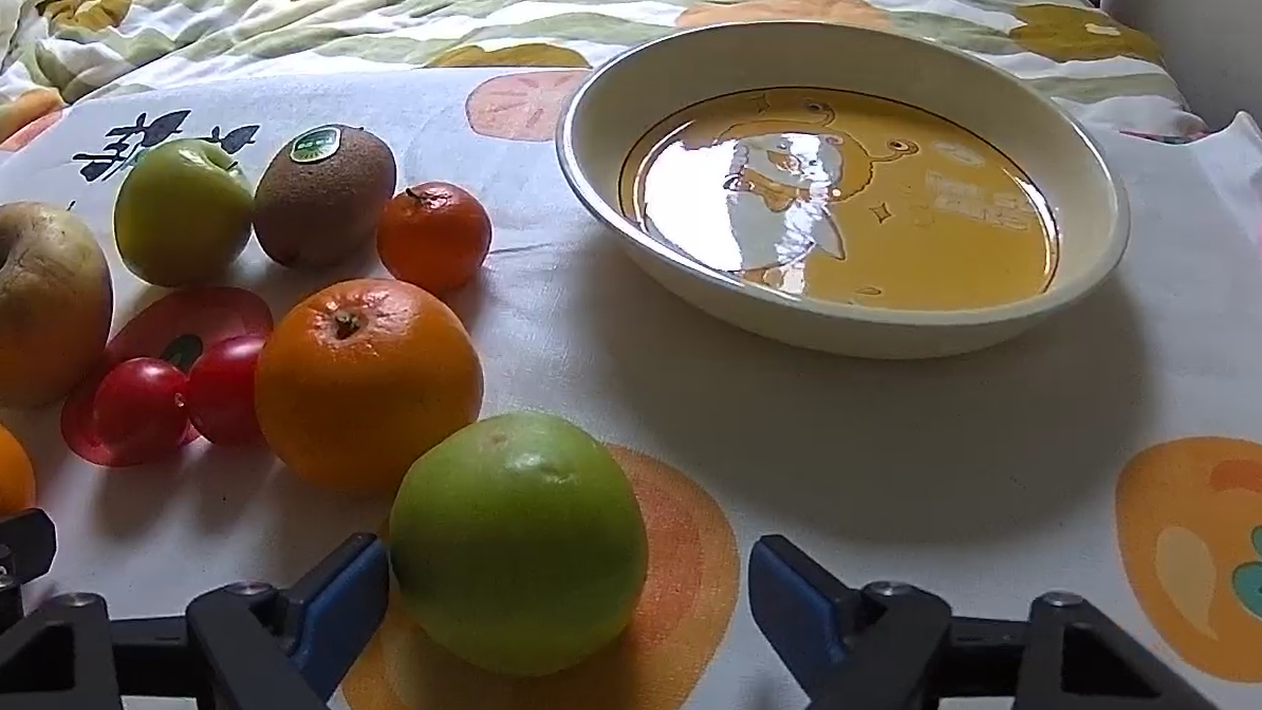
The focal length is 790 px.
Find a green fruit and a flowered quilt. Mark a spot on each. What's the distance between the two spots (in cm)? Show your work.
Green fruit: at (513, 530), depth ~ 14.0 cm
Flowered quilt: at (55, 20), depth ~ 98.8 cm
Offset across the image ~ 99.9 cm
Depth offset = 98.8 - 14.0 = 84.8 cm
Distance = sqrt(offset across the image**2 + depth offset**2) = sqrt(99.9**2 + 84.8**2) = 131.0 cm
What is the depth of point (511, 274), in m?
0.258
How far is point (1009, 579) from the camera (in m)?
0.163
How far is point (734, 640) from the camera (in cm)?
16.4
